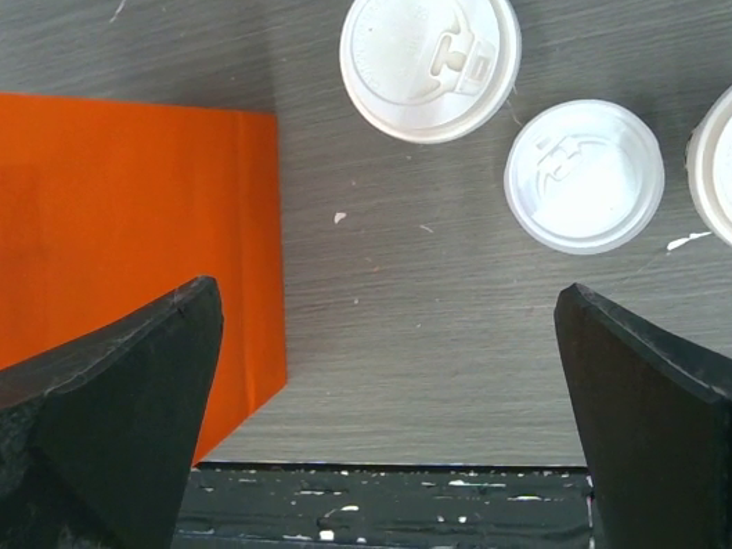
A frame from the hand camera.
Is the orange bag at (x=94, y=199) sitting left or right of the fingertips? left
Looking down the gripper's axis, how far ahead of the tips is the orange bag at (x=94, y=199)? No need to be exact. 4 in
